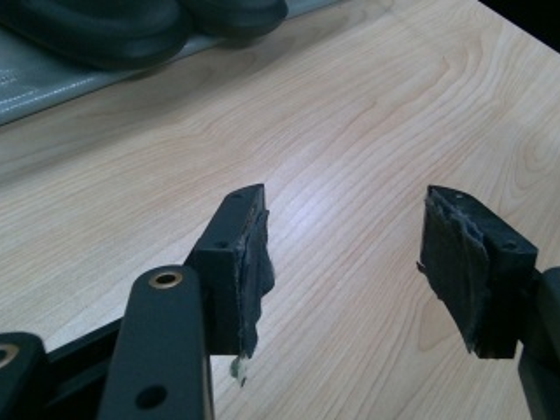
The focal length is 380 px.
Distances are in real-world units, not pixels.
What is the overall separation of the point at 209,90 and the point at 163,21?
0.049 m

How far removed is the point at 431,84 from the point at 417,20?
0.122 m

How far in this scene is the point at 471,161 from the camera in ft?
0.945

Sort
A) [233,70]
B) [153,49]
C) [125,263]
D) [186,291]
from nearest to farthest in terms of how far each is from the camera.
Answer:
[186,291] → [125,263] → [153,49] → [233,70]

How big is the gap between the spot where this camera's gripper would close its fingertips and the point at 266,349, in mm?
91

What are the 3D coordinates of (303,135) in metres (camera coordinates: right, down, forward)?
(0.017, -0.051, 0.260)

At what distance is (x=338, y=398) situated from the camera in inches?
6.59

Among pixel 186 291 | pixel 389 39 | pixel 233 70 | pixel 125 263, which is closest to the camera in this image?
pixel 186 291

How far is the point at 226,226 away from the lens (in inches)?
3.34

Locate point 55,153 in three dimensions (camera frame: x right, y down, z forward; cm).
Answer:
(-11.8, -3.0, 20.8)

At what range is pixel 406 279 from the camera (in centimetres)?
21.2

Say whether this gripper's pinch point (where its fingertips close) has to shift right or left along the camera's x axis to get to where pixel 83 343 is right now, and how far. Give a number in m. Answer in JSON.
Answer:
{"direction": "left", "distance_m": 0.053}

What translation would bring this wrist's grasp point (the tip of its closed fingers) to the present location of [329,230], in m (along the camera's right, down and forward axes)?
(0.011, 0.010, 0.109)

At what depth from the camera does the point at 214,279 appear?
0.250 ft

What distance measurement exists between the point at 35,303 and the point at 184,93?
153mm

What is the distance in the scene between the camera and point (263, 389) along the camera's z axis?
0.535 ft

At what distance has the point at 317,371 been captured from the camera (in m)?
0.172

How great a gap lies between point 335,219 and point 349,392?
0.311 feet

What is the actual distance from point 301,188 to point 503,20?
0.444 metres

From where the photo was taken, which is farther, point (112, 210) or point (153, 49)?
point (153, 49)

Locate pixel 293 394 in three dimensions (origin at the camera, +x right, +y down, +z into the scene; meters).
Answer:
(0.006, 0.080, 0.164)

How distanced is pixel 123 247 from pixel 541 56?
51.5 centimetres

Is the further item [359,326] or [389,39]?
[389,39]

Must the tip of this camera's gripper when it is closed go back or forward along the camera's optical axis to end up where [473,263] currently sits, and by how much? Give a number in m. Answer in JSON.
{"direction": "back", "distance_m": 0.033}

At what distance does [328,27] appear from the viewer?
353mm

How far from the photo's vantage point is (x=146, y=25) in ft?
0.756

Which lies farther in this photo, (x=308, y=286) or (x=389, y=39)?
(x=389, y=39)
